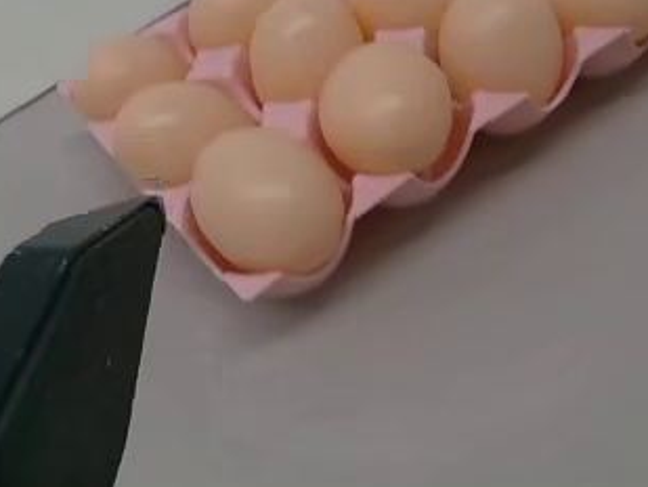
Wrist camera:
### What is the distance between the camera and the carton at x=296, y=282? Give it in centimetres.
23.0 centimetres

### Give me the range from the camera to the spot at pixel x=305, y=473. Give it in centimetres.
20.6 centimetres

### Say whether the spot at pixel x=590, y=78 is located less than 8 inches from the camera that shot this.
no

